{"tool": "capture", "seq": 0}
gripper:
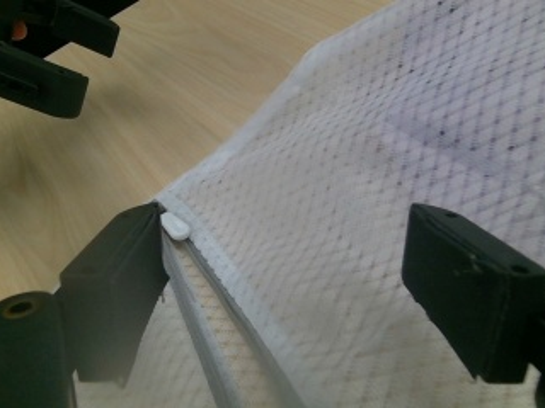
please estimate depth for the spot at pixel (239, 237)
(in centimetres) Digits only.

18.7

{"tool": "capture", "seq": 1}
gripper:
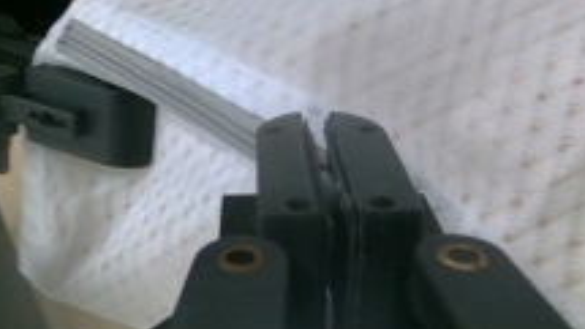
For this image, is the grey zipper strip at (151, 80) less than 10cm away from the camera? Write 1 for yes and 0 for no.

0

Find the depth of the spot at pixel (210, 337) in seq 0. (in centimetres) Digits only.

15.9

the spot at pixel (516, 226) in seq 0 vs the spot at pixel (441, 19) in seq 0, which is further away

spot at pixel (441, 19) in seq 0

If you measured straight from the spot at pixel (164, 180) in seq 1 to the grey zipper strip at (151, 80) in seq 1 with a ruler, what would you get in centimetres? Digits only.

2.9

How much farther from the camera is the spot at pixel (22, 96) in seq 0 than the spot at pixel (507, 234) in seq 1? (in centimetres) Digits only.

6.3

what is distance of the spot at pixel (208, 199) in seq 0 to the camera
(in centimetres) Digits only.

20.5

